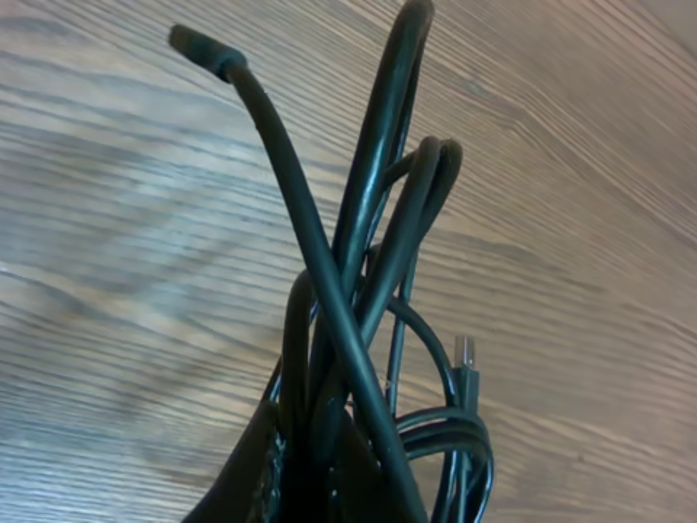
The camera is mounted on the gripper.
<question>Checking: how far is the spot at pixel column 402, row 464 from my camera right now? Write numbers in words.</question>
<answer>Seven centimetres.</answer>
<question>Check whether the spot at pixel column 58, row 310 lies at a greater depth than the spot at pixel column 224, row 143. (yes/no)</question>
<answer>No.</answer>
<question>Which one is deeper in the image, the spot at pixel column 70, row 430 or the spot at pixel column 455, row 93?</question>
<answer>The spot at pixel column 455, row 93.</answer>
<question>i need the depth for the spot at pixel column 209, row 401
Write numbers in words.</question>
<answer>Twenty-seven centimetres.</answer>
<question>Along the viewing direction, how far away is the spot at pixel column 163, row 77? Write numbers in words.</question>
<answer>Twenty-five centimetres.</answer>
